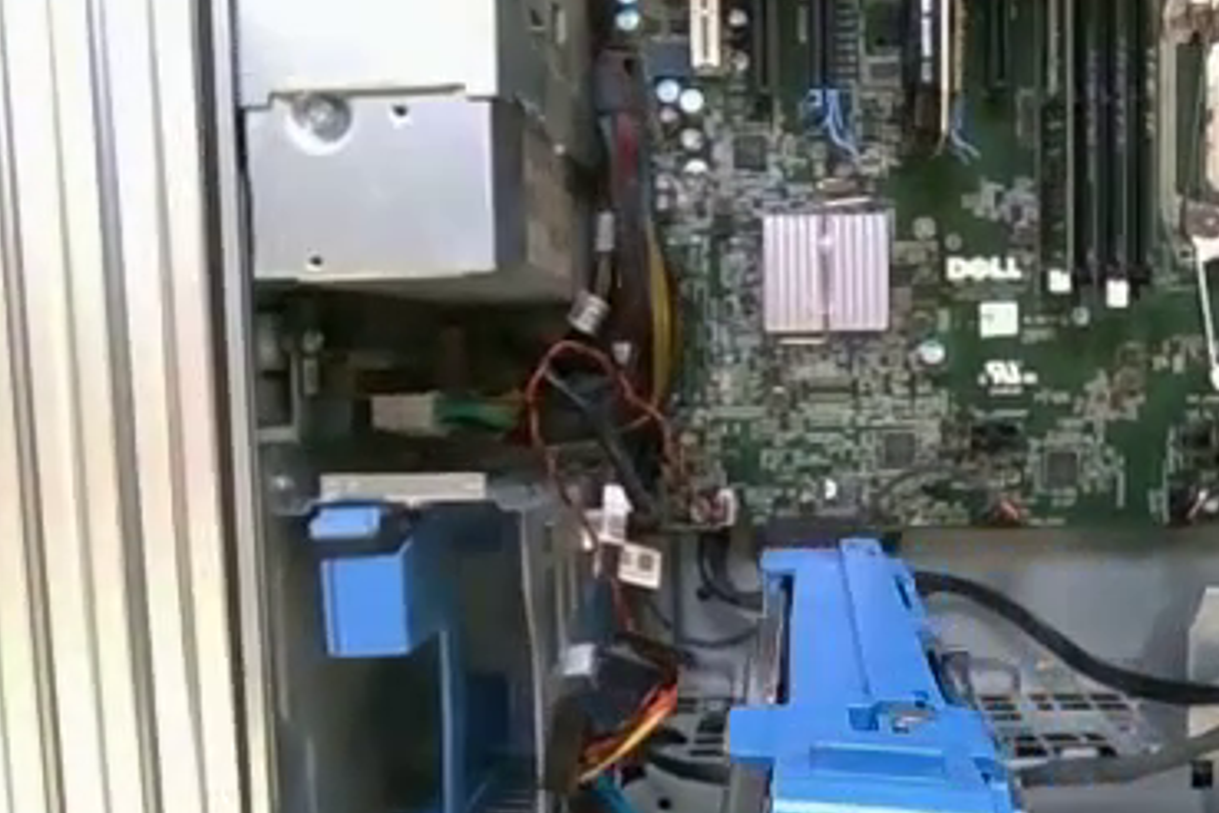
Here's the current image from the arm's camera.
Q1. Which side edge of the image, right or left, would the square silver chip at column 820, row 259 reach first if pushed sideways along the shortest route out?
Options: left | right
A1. right

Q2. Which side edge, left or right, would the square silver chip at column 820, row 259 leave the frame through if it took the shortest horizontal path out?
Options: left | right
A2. right

